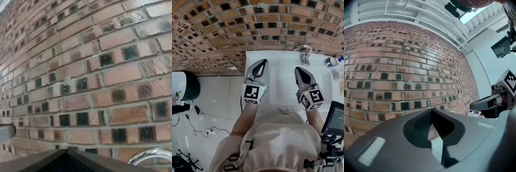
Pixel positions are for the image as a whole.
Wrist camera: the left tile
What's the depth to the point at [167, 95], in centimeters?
27.8 cm
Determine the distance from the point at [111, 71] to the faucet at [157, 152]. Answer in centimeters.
25.3 cm
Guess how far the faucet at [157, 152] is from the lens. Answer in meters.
0.194 m
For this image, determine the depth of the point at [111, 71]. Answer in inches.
14.1 in
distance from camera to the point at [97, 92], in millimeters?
367 mm
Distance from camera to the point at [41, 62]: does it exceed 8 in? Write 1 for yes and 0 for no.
1
